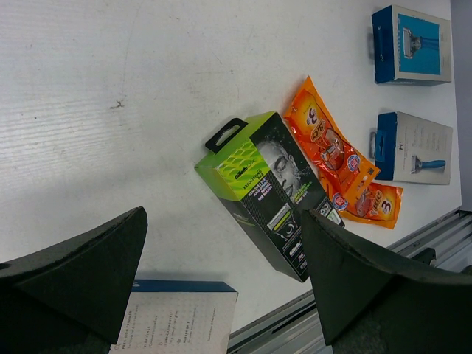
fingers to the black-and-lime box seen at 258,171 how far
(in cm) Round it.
16 centimeters

